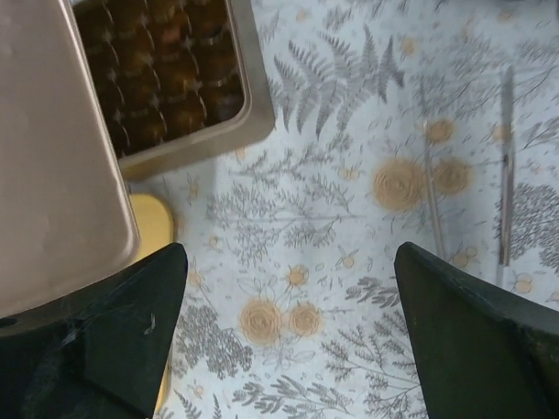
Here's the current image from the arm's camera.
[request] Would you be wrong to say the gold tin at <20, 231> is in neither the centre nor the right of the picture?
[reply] no
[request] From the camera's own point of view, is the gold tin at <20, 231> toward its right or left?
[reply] left
